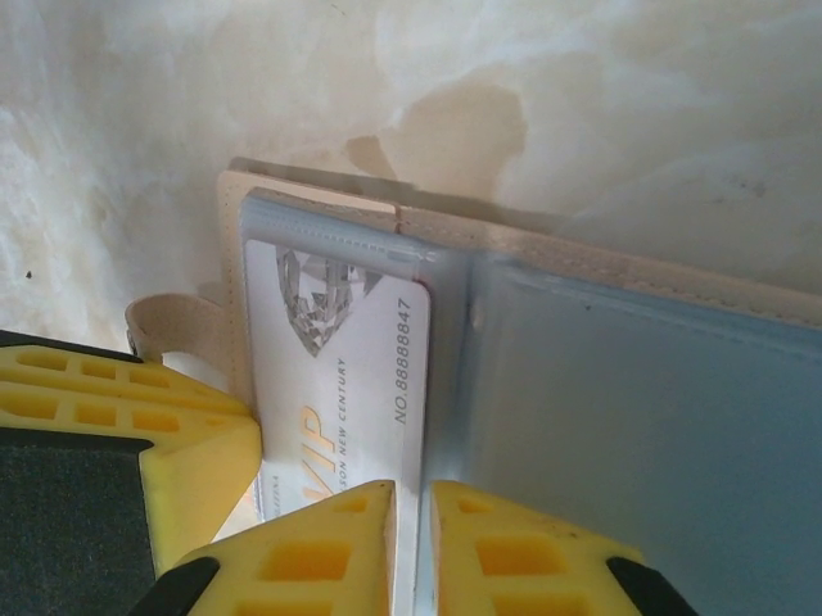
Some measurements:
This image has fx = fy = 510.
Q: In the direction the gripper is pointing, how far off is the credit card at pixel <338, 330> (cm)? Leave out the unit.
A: 2.4
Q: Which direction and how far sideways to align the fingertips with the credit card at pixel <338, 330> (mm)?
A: left 16
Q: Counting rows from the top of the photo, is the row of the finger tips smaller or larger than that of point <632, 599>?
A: smaller
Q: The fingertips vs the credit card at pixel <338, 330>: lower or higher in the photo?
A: lower
